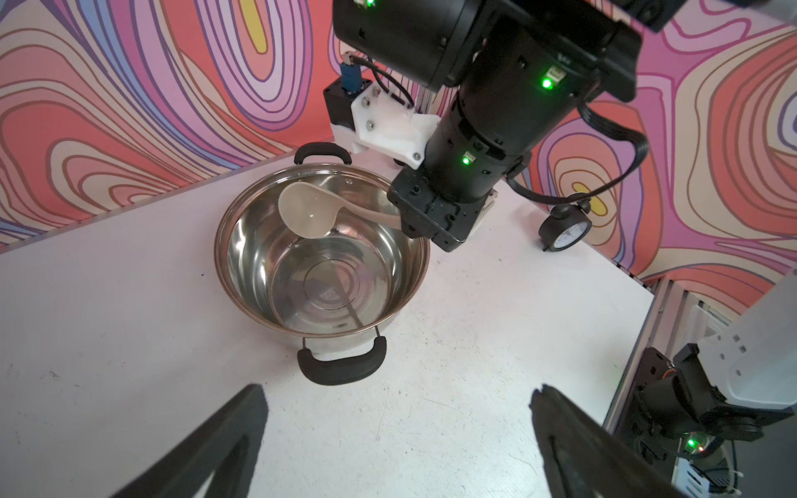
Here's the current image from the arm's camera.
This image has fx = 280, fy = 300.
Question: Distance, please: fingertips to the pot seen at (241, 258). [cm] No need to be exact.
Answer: about 31cm

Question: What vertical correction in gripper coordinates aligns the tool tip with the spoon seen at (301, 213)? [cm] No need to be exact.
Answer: 7cm down

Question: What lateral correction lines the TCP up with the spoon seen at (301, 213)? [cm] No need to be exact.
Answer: 15cm left

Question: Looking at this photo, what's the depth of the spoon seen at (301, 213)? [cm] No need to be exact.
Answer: about 43cm

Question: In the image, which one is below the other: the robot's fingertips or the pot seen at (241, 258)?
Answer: the robot's fingertips

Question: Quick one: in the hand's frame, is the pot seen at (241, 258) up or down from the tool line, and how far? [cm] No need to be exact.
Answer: 8cm down

